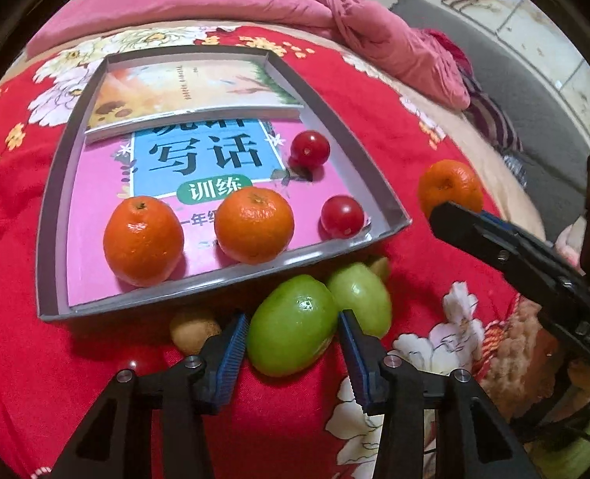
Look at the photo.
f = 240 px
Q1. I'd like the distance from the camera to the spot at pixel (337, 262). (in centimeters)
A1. approximately 14.2 cm

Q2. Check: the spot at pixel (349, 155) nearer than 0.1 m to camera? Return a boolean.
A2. false

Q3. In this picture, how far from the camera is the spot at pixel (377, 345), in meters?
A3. approximately 0.086 m

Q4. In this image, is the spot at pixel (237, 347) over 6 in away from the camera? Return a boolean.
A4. false

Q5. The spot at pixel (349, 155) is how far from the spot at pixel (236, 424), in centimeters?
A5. approximately 21.2 cm

